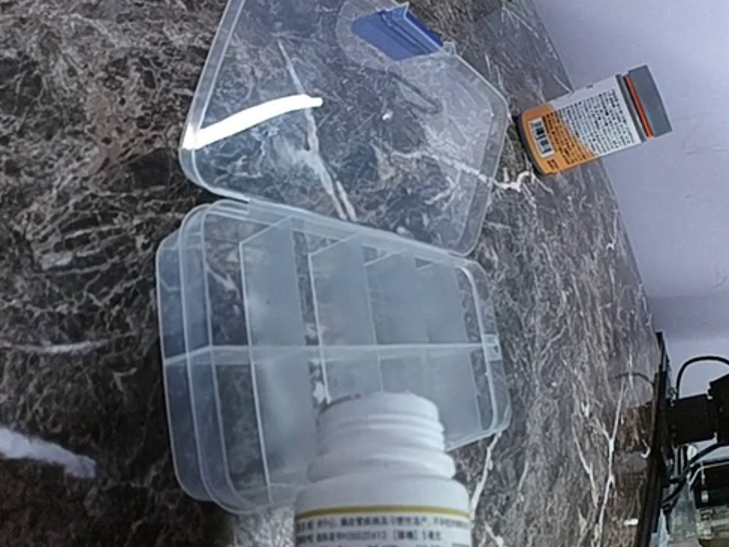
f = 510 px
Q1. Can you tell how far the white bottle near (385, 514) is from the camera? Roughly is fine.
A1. 76 millimetres.

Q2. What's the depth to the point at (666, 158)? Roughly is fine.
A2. 675 millimetres.

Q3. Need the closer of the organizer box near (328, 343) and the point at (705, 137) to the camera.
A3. The organizer box near (328, 343).

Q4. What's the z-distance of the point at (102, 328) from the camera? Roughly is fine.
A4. 95 millimetres.

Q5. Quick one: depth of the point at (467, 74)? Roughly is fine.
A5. 306 millimetres.

